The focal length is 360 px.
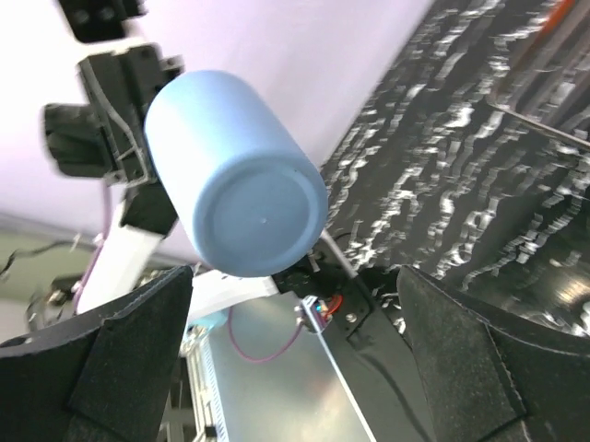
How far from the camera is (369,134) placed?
2.272 ft

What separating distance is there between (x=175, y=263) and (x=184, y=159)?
0.744 meters

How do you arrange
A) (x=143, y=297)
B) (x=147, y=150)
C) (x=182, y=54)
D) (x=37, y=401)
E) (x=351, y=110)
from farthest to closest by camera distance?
(x=351, y=110), (x=182, y=54), (x=147, y=150), (x=143, y=297), (x=37, y=401)

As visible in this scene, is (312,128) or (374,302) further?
(312,128)

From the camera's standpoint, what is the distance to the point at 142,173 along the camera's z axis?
0.260m

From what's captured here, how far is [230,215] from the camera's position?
0.145 metres

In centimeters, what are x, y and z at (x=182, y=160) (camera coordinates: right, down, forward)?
(-5.1, -2.8, 15.8)

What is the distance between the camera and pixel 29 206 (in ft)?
2.234

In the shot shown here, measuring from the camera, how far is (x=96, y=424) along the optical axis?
0.078m

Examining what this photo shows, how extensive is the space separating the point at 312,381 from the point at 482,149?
44.9cm

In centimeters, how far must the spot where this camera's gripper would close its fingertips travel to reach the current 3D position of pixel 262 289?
41.1

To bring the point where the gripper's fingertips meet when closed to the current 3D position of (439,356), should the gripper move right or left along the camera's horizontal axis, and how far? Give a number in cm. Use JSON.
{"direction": "right", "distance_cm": 4.3}

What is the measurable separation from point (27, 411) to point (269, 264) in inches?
4.21

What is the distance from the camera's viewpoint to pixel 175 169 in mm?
163

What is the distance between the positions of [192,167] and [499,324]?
0.121m

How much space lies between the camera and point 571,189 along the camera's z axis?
0.393m

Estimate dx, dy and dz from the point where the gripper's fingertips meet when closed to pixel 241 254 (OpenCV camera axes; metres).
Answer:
(-0.023, -0.007, 0.005)

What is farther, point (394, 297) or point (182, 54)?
point (182, 54)

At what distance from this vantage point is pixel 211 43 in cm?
64.4

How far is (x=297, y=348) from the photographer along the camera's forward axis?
0.666 m

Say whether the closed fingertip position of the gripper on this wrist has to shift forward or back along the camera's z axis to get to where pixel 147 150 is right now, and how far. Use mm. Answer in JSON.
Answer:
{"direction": "forward", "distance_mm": 93}

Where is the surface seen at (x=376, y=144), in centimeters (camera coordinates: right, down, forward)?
(14.4, -15.0, 66.8)

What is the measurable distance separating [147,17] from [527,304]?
69.1cm

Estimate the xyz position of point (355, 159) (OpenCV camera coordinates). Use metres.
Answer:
(0.110, -0.127, 0.703)

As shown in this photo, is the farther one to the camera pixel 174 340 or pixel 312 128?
pixel 312 128

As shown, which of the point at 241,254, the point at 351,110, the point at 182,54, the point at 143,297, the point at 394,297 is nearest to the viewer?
the point at 143,297

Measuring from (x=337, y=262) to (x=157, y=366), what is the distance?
0.545m
